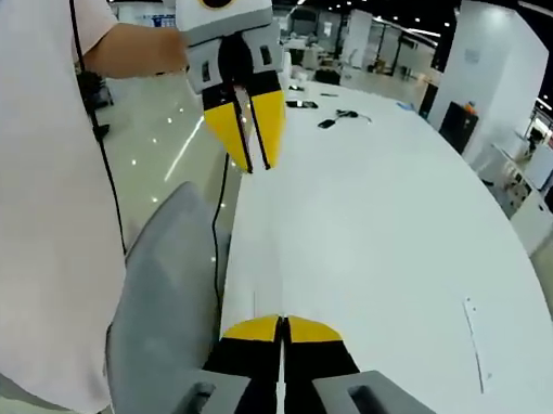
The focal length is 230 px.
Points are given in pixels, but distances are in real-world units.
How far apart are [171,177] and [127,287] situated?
2055 millimetres

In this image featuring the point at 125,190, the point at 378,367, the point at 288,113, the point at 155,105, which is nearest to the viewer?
the point at 378,367

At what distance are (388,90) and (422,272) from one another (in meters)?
5.626

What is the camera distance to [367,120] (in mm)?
1078

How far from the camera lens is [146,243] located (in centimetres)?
30.5

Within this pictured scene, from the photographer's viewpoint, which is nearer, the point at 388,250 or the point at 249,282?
the point at 249,282

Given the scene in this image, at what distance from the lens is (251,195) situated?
59.3 centimetres

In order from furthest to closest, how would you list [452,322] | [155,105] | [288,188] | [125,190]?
[155,105] > [125,190] > [288,188] > [452,322]

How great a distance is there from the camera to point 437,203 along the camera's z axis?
65.9 cm

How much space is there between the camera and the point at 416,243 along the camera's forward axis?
0.528m

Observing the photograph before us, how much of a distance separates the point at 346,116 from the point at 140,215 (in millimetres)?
1730

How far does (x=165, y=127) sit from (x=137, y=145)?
52.0 cm

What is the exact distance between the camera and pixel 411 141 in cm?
98.8

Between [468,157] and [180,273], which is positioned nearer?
[180,273]

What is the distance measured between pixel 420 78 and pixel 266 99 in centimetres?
662.9

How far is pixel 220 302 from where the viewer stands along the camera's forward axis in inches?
15.67

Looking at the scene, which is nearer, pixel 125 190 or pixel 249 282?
pixel 249 282

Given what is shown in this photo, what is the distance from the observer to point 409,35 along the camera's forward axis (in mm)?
3934

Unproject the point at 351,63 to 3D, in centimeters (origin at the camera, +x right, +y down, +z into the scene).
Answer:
(201.7, -388.4, 506.5)

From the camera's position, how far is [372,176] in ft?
2.353

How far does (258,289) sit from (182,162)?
2165 millimetres

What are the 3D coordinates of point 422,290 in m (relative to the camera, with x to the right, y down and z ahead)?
(0.337, 0.196, 0.428)

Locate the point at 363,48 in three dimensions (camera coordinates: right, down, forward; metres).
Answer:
(2.291, -4.214, 4.675)
